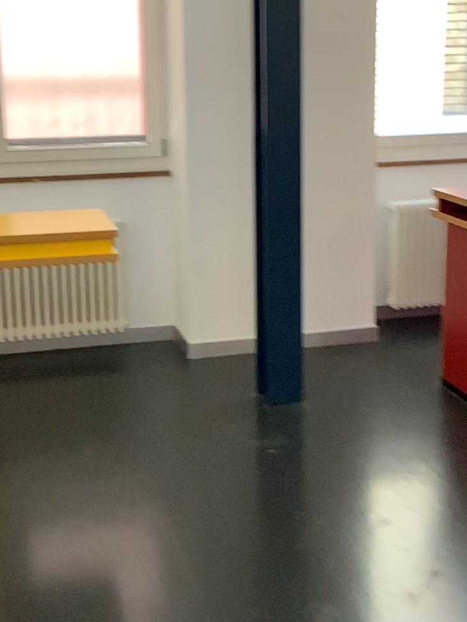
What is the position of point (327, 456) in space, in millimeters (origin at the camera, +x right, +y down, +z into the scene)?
(357, 552, 3915)

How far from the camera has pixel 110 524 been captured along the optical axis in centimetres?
341

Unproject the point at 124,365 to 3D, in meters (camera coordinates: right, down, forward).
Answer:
(-0.52, 0.26, 5.00)

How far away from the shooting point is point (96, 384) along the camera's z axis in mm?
4743

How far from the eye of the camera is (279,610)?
290 centimetres

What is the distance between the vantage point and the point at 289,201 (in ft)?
14.1

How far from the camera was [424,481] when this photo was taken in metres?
3.70

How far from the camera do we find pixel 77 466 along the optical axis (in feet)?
12.6

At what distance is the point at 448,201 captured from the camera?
15.0 feet

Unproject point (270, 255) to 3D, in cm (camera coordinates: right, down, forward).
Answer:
(15, -24, 436)

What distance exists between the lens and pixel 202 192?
497cm

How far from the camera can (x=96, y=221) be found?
3.88m
